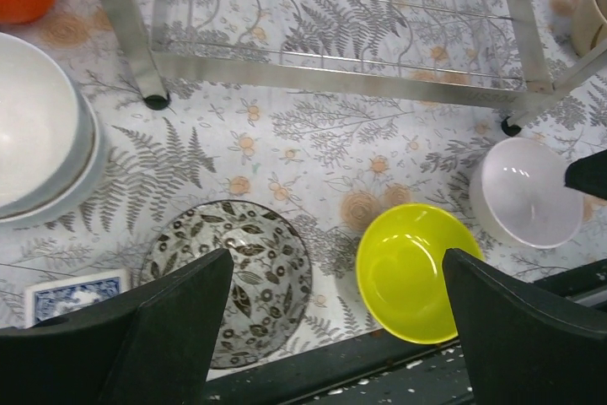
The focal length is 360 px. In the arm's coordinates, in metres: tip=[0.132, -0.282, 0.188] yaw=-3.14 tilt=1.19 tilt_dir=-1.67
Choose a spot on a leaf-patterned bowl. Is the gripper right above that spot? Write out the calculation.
Leaf-patterned bowl: at (237, 225)
Spot straight below the gripper: (296, 282)
Gap right in the image ≈ -0.047 m
Gap up in the image ≈ 0.045 m
Image right, in the arm's axes = (cos(yaw), sin(yaw)) = (cos(-3.14), sin(-3.14)) = (-1.000, -0.002)
Image up, in the arm's axes = (-sin(yaw), cos(yaw)) = (0.002, -1.000)
Move = gap right × image right + gap up × image up = -0.047 × (-1.000, -0.002) + 0.045 × (0.002, -1.000) = (0.047, -0.045) m
New position = tip + move = (0.132, -0.282) + (0.047, -0.045) = (0.179, -0.327) m
Distance to move = √(0.047² + (-0.045)²) = 0.065 m
Lined up (within 0.02 m)? 0.065 ≥ 0.02, so no
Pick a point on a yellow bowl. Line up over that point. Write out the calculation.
Yellow bowl: at (409, 238)
Spot straight below the gripper: (296, 282)
Gap right in the image ≈ 0.107 m
Gap up in the image ≈ 0.046 m
Image right, in the arm's axes = (cos(yaw), sin(yaw)) = (cos(-3.14), sin(-3.14)) = (-1.000, -0.002)
Image up, in the arm's axes = (-sin(yaw), cos(yaw)) = (0.002, -1.000)
Move = gap right × image right + gap up × image up = 0.107 × (-1.000, -0.002) + 0.046 × (0.002, -1.000) = (-0.107, -0.046) m
New position = tip + move = (0.132, -0.282) + (-0.107, -0.046) = (0.025, -0.328) m
Distance to move = √((-0.107)² + (-0.046)²) = 0.116 m
Already lined up (within 0.02 m)? 0.116 ≥ 0.02, so no
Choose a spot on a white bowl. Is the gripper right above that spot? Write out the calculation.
White bowl: at (528, 208)
Spot straight below the gripper: (296, 282)
Gap right in the image ≈ 0.255 m
Gap up in the image ≈ 0.089 m
Image right, in the arm's axes = (cos(yaw), sin(yaw)) = (cos(-3.14), sin(-3.14)) = (-1.000, -0.002)
Image up, in the arm's axes = (-sin(yaw), cos(yaw)) = (0.002, -1.000)
Move = gap right × image right + gap up × image up = 0.255 × (-1.000, -0.002) + 0.089 × (0.002, -1.000) = (-0.255, -0.090) m
New position = tip + move = (0.132, -0.282) + (-0.255, -0.090) = (-0.123, -0.372) m
Distance to move = √((-0.255)² + (-0.090)²) = 0.270 m
Lined up (within 0.02 m)? 0.270 ≥ 0.02, so no
